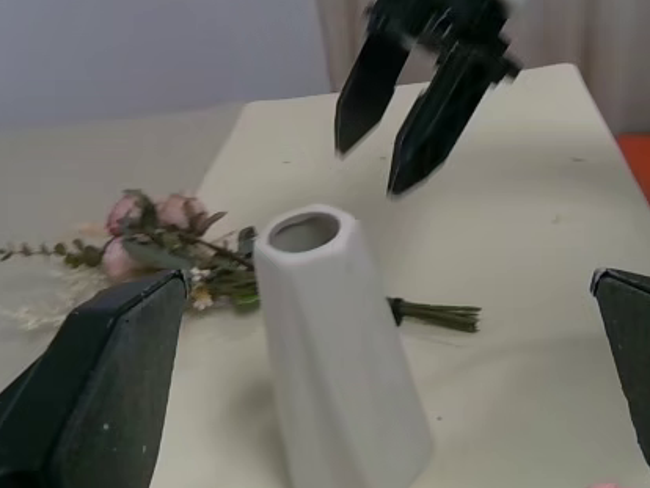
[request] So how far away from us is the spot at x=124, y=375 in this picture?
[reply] 0.075 m.
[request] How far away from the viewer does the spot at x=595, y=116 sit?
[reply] 0.597 m.
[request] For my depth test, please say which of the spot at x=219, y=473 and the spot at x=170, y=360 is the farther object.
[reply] The spot at x=219, y=473.
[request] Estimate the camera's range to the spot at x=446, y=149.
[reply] 0.298 m.
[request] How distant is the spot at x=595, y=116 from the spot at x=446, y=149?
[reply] 0.371 m.
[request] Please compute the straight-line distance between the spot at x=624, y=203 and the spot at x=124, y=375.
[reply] 0.473 m.
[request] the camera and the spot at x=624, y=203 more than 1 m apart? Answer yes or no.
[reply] No.
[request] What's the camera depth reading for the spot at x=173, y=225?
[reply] 0.466 m.
